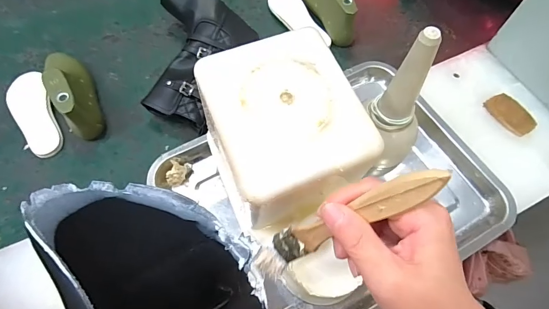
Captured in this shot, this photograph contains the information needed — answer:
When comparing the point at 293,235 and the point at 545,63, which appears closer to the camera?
the point at 293,235

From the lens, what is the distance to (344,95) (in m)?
0.295

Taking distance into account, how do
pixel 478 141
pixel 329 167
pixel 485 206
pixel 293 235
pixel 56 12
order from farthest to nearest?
pixel 56 12 → pixel 478 141 → pixel 485 206 → pixel 329 167 → pixel 293 235

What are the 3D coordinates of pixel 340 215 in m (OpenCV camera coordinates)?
(0.038, 0.035, 0.191)

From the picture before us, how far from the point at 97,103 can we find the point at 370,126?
0.456m

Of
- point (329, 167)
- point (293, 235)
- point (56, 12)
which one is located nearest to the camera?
point (293, 235)

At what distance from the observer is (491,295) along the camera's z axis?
1214mm

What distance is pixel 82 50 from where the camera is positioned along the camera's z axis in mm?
586

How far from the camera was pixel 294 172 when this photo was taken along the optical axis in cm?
26.9

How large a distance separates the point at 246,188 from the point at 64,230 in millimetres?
123

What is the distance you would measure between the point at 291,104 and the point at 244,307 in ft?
0.542

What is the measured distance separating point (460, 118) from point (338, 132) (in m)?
0.307

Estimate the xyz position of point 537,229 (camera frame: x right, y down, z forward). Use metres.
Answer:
(0.954, 0.271, 1.207)

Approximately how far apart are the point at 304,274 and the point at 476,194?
25.3cm

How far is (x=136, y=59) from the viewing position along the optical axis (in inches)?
23.68

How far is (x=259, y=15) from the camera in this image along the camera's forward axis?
65.0 cm

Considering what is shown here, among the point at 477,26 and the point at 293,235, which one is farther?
the point at 477,26

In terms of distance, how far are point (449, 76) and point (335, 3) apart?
0.222m

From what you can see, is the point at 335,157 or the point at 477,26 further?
the point at 477,26

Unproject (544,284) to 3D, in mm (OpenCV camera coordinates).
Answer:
(974, 468, 1204)

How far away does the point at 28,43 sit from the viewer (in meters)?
0.608

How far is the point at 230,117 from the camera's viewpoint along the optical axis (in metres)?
0.282

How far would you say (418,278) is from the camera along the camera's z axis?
17.8 cm
